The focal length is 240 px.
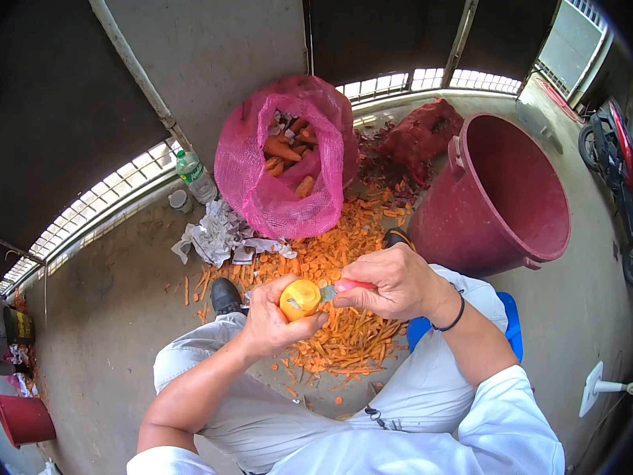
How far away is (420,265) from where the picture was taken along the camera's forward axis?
27.1cm

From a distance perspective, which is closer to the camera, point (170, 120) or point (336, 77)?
point (170, 120)

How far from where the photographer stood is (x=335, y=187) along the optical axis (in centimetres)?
62.8

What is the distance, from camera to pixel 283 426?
346 millimetres

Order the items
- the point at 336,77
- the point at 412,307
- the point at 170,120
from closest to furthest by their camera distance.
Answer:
the point at 412,307, the point at 170,120, the point at 336,77

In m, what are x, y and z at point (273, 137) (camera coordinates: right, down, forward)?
(-0.125, -0.299, 0.679)

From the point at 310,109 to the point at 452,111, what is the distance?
96.1 centimetres

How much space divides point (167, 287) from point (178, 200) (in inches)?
14.75

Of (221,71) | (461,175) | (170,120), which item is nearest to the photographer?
(461,175)

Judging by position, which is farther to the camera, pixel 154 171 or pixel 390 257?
pixel 154 171

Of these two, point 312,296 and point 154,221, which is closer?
point 312,296

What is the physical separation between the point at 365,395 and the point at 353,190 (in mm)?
822

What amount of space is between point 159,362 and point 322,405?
0.635m

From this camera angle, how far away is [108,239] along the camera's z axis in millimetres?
945

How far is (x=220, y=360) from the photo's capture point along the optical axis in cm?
27.2

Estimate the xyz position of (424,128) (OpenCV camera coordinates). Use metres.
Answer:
(0.514, -0.512, 0.987)

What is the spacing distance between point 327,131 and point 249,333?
52.6 cm

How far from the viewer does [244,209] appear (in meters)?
0.562

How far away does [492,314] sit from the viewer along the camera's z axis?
342 mm

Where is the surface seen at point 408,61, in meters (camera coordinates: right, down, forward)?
(0.522, -0.962, 1.008)

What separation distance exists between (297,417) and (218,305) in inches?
21.06

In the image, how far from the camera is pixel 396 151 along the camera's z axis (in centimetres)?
98.8

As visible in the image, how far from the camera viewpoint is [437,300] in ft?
0.864
